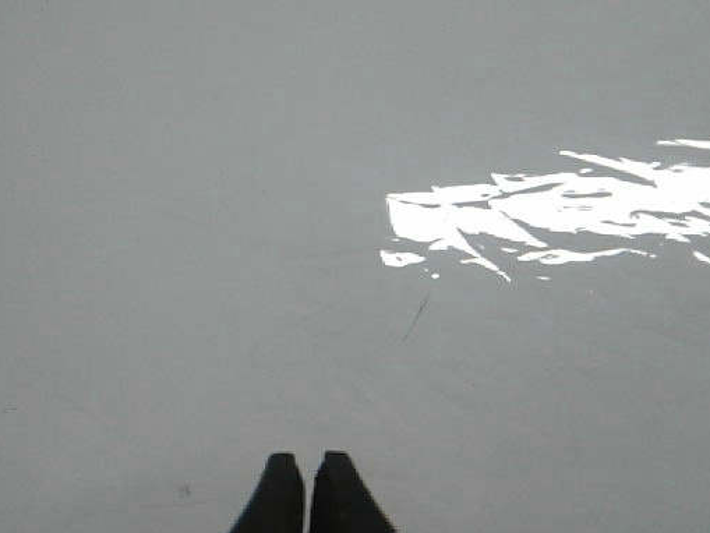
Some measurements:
The short thin dark stroke at (x=417, y=317) is located 10.5 cm from the end effector's fingertips.
